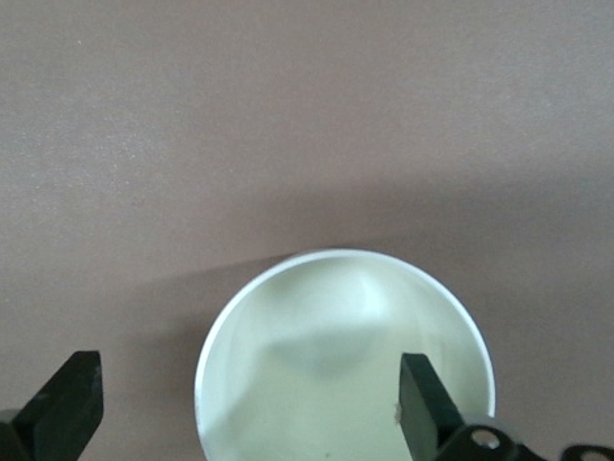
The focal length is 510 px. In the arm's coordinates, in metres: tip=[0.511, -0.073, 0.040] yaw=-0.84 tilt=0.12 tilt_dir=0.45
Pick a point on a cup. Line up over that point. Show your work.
Cup: pixel (299, 357)
Spot straight below the gripper: (253, 355)
Gap right in the image ≈ 0.019 m
Gap up in the image ≈ -0.004 m
Image right, in the arm's axes = (cos(yaw), sin(yaw)) = (cos(-0.84), sin(-0.84)) = (0.667, -0.745)
Image up, in the arm's axes = (-sin(yaw), cos(yaw)) = (0.745, 0.667)
Move = gap right × image right + gap up × image up = 0.019 × (0.667, -0.745) + (-0.004) × (0.745, 0.667) = (0.010, -0.017) m
Goal = tip + move = (0.511, -0.073) + (0.010, -0.017) = (0.521, -0.090) m
Length of the move = √(0.010² + (-0.017)²) = 0.01972 m
Lined up to begin with (within 0.02 m)? 0.01972 < 0.02, so yes
